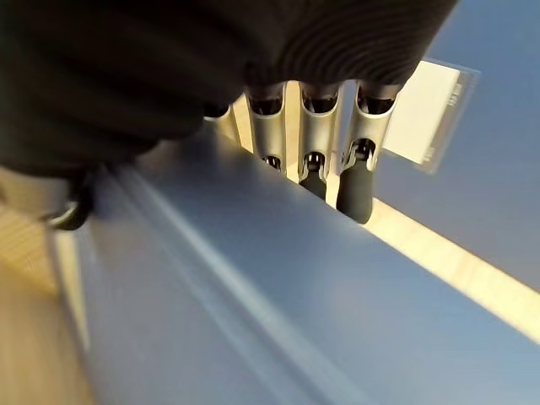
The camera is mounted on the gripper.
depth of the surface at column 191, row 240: 6.3cm
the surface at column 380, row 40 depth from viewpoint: 6.2cm
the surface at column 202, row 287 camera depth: 6.3cm
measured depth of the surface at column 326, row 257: 6.1cm
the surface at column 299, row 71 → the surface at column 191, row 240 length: 5.5cm
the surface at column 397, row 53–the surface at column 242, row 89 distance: 4.0cm
